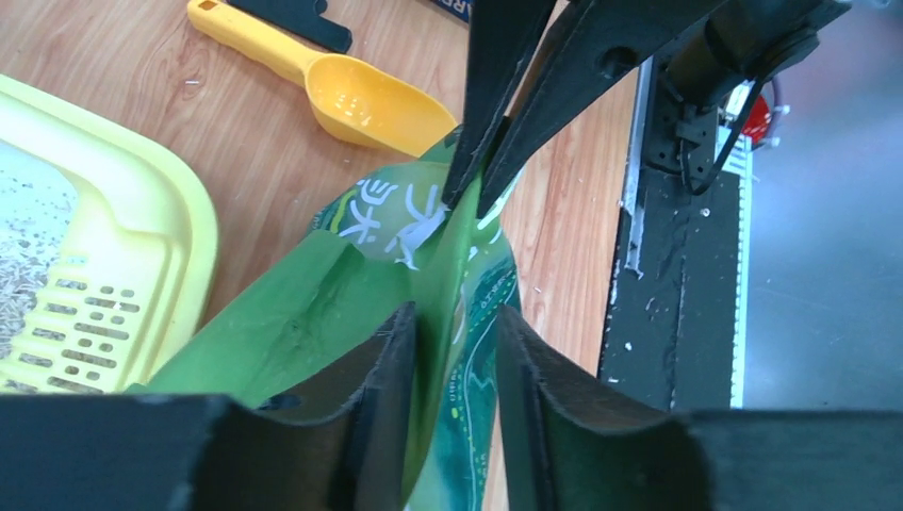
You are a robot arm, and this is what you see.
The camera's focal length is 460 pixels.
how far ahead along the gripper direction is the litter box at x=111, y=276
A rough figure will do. About 5 centimeters
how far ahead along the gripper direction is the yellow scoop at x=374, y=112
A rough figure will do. About 23 centimeters
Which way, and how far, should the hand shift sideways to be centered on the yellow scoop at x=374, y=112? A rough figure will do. Left 6 centimeters
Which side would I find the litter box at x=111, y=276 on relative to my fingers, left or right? Left
